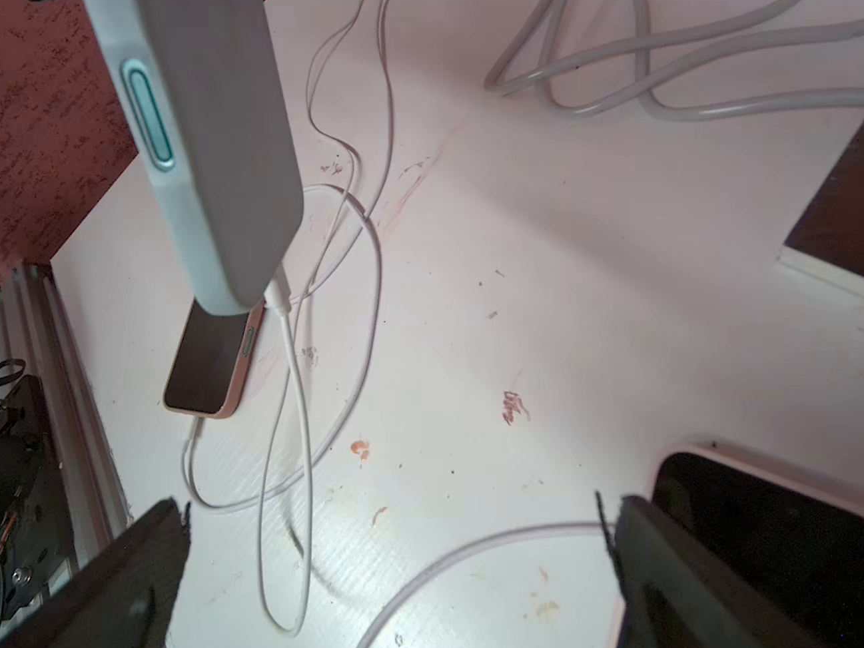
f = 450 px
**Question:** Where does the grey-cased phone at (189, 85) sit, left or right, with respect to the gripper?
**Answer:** Left.

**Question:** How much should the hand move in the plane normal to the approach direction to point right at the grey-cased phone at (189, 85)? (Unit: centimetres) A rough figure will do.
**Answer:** Left: 4cm, up: 8cm.

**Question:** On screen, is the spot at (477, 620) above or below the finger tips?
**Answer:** Below.

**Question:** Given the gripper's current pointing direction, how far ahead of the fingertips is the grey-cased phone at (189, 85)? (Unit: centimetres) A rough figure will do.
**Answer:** 4cm.

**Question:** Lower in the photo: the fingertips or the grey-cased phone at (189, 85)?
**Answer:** The fingertips.

